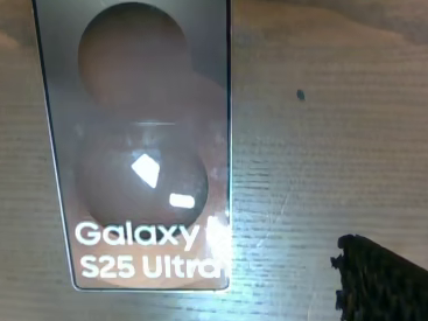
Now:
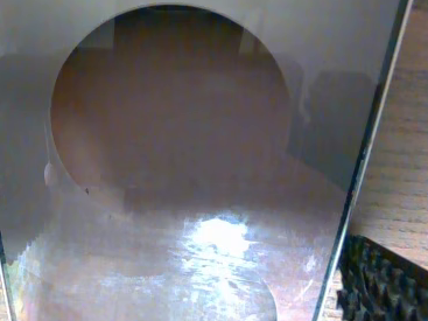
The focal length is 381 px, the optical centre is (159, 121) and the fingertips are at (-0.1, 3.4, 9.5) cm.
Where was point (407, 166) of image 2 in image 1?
[269, 82]
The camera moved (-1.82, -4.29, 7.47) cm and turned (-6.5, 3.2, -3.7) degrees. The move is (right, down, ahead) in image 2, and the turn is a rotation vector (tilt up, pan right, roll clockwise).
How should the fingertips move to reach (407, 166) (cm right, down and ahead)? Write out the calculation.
Match in image 1: (269, 82)
Lens distortion: small
With the camera's turn undone = (269, 82) rotated by (6.5, -3.2, 3.7) degrees = (252, 45)
Disparity in x = 252 - 407 = -155 px
Pixels from centre = 252 - 159 = 93 px
Depth = (focal length * move right - pixels from centre * move ahead) / disparity = (381 * (-1.82) - 93 * 7.47) / (-155) = (-693.42 - 694.71) / (-155) = -1388.13 / (-155) = 9.0 cm
Right of the camera = (x - centre x) * depth / focal length = (407 - 159) * 9.0 / 381 = 5.9 cm
Down from the camera = (y - centre y) * depth / focal length = (166 - 121) * 9.0 / 381 = 1.1 cm
Offset = (right, down, depth) - fingertips = (5.9, 1.1, 9.0) - (-0.1, 3.4, 9.5) = (6.0, -2.3, -0.5) cm
Would closing now pinch that exact spot? no
